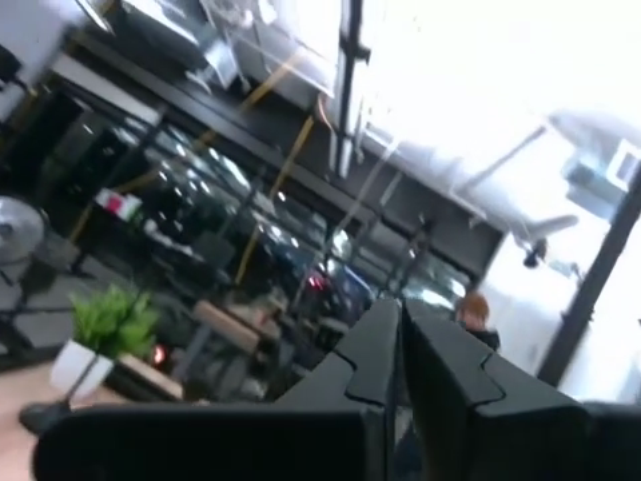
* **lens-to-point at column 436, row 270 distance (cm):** 397
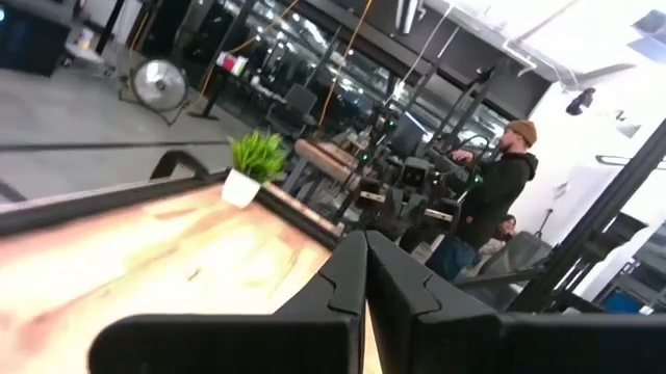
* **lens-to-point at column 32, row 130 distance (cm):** 205
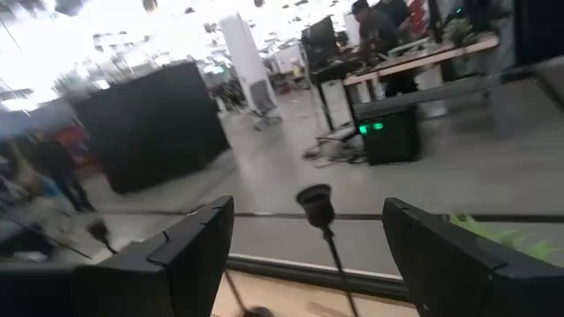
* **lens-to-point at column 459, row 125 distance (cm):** 297
